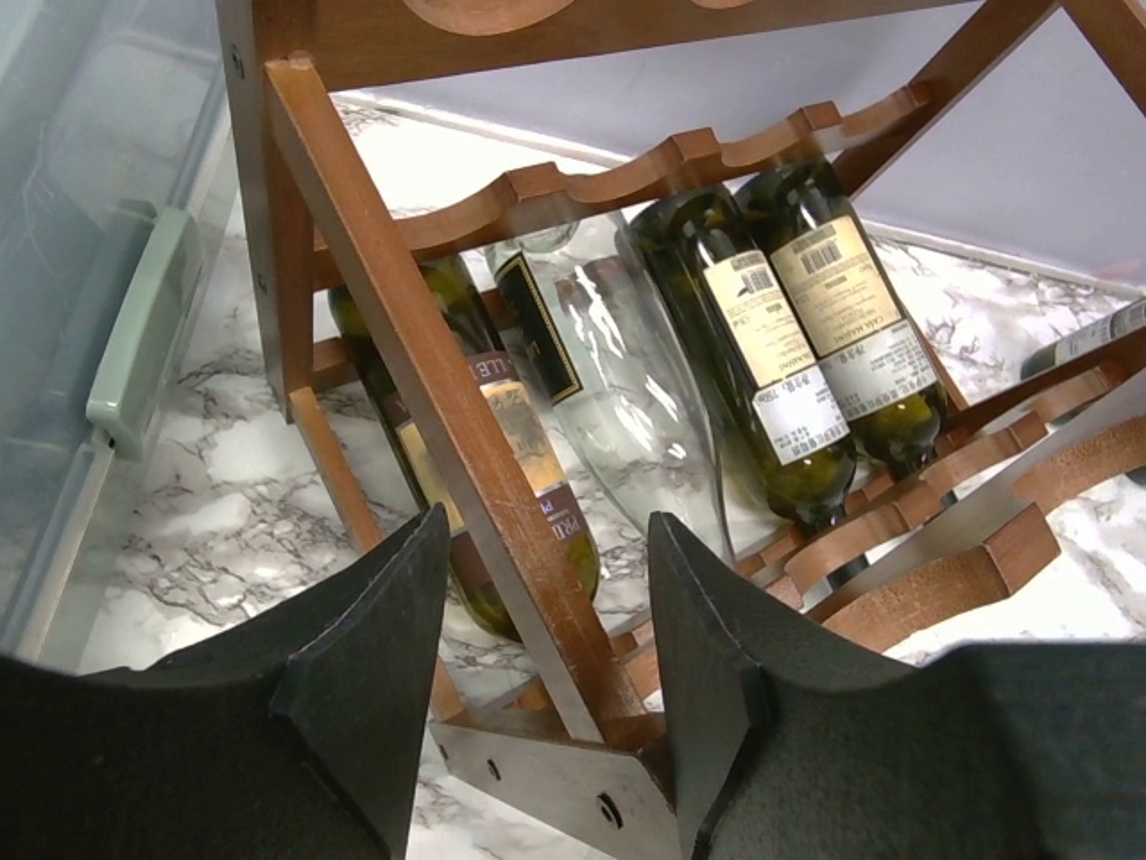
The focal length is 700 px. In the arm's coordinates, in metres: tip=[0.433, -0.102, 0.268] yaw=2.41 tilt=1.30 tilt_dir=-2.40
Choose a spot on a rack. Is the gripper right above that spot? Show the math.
Rack: pixel (579, 742)
Where the gripper would land: (544, 530)
Error right in the image ≈ 0.013 m
Error up in the image ≈ -0.042 m
Image right, in the arm's axes = (cos(yaw), sin(yaw)) = (cos(2.41), sin(2.41)) = (-0.744, 0.668)
Image up, in the arm's axes = (-sin(yaw), cos(yaw)) = (-0.668, -0.744)
Move = error right × image right + error up × image up = 0.013 × (-0.744, 0.668) + (-0.042) × (-0.668, -0.744) = (0.018, 0.040) m
New position = tip + move = (0.433, -0.102) + (0.018, 0.040) = (0.451, -0.062) m
Distance to move = √(0.018² + 0.040²) = 0.044 m
Lined up (within 0.02 m)? 0.044 ≥ 0.02, so no
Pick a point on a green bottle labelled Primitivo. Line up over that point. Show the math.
Green bottle labelled Primitivo: pixel (448, 276)
Where the gripper would land: (544, 530)
Error right in the image ≈ -0.006 m
Error up in the image ≈ 0.174 m
Image right, in the arm's axes = (cos(yaw), sin(yaw)) = (cos(2.41), sin(2.41)) = (-0.744, 0.668)
Image up, in the arm's axes = (-sin(yaw), cos(yaw)) = (-0.668, -0.744)
Move = error right × image right + error up × image up = -0.006 × (-0.744, 0.668) + 0.174 × (-0.668, -0.744) = (-0.112, -0.133) m
New position = tip + move = (0.433, -0.102) + (-0.112, -0.133) = (0.321, -0.235) m
Distance to move = √((-0.112)² + (-0.133)²) = 0.174 m
Already lined up (within 0.02 m)? 0.174 ≥ 0.02, so no
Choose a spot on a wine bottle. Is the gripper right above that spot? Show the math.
Wine bottle: pixel (606, 359)
Where the gripper would land: (544, 530)
Error right in the image ≈ 0.083 m
Error up in the image ≈ 0.147 m
Image right, in the arm's axes = (cos(yaw), sin(yaw)) = (cos(2.41), sin(2.41)) = (-0.744, 0.668)
Image up, in the arm's axes = (-sin(yaw), cos(yaw)) = (-0.668, -0.744)
Move = error right × image right + error up × image up = 0.083 × (-0.744, 0.668) + 0.147 × (-0.668, -0.744) = (-0.160, -0.054) m
New position = tip + move = (0.433, -0.102) + (-0.160, -0.054) = (0.273, -0.156) m
Distance to move = √((-0.160)² + (-0.054)²) = 0.169 m
Lined up (within 0.02 m)? 0.169 ≥ 0.02, so no
